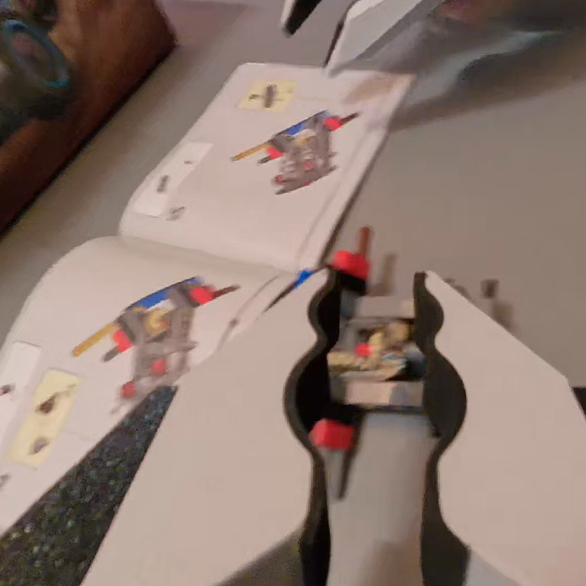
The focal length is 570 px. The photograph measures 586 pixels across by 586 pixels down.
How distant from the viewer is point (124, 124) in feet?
1.127

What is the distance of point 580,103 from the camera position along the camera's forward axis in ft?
0.838

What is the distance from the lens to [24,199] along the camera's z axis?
31.7 centimetres

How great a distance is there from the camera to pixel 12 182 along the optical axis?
12.20 inches

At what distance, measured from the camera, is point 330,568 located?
170 mm

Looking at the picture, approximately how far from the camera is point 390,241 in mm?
240

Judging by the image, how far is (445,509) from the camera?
70 mm

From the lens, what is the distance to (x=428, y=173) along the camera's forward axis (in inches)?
10.13
